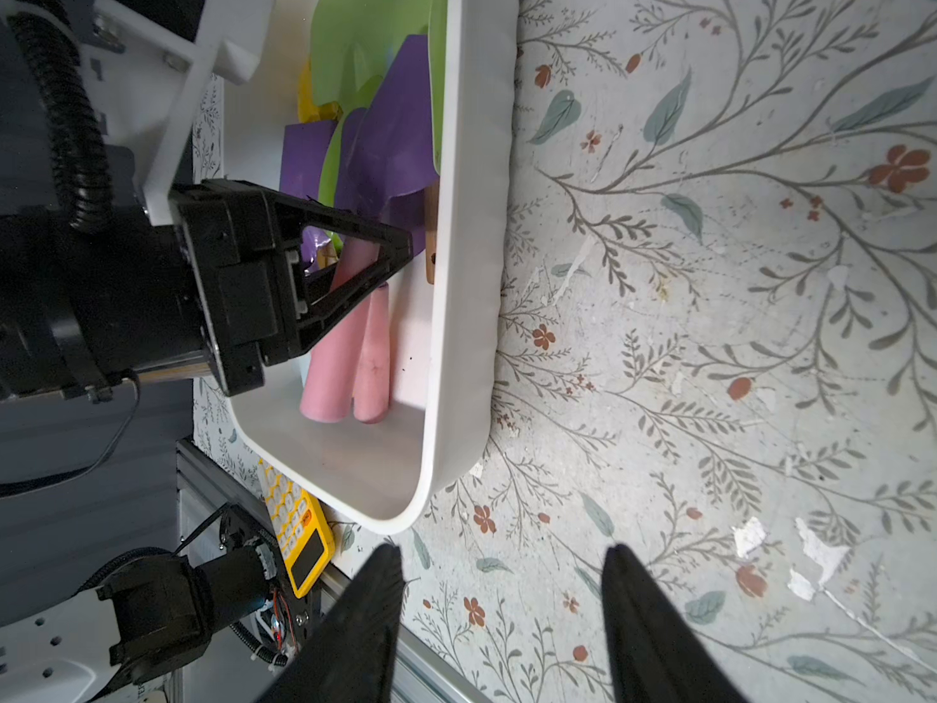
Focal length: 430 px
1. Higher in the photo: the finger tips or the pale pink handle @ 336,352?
The pale pink handle @ 336,352
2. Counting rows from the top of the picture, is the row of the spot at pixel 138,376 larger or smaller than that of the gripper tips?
Smaller
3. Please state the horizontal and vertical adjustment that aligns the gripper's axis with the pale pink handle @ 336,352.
Left 10.7 centimeters / down 4.5 centimeters
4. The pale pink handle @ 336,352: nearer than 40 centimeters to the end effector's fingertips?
Yes
